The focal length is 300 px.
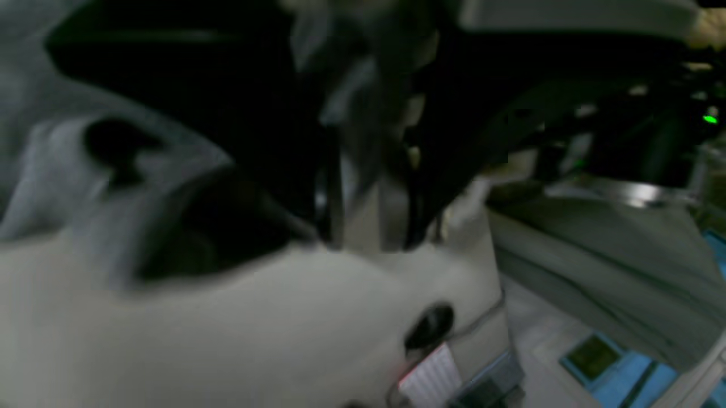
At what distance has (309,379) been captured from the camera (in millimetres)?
491

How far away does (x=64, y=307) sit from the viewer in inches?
9.87

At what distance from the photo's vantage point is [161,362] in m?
0.33

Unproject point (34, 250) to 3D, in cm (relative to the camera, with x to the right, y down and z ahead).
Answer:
(-23.7, 3.3, 21.7)

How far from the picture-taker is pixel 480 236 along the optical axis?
48.8 centimetres

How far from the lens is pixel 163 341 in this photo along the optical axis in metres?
0.32

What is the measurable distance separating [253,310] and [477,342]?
0.62 metres

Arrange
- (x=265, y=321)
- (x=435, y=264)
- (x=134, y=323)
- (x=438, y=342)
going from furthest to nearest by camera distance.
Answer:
1. (x=438, y=342)
2. (x=435, y=264)
3. (x=265, y=321)
4. (x=134, y=323)

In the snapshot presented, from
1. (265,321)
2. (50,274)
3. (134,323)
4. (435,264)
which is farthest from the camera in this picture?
(435,264)

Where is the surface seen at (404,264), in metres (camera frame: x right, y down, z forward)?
(0.058, 0.086, 0.436)

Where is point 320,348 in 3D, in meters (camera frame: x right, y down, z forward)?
(-0.065, 0.214, 0.456)

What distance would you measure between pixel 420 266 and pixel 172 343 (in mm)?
319

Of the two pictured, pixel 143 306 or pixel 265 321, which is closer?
pixel 143 306

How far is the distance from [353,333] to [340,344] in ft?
0.09

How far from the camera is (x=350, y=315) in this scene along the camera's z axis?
1.456 feet

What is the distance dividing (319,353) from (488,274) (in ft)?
1.10

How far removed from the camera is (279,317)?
37.6 centimetres

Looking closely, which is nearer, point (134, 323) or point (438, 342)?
point (134, 323)

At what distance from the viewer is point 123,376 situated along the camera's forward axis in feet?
1.05

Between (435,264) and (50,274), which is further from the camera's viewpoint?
(435,264)

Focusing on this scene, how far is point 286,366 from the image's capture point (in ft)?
1.45

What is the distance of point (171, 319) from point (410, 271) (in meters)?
0.30

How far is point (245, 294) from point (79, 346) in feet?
0.48
